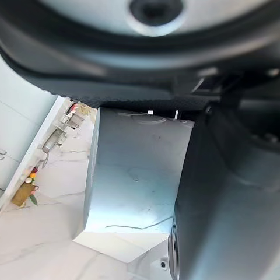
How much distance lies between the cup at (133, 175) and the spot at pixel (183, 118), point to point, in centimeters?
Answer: 4.6 cm.
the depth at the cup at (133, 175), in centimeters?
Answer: 8.4 cm.
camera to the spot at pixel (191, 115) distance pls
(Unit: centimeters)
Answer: 10.1 cm.
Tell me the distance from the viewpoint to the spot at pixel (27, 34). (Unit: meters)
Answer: 0.045 m.
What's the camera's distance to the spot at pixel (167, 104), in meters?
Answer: 0.087 m.
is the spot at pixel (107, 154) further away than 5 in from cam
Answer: No.
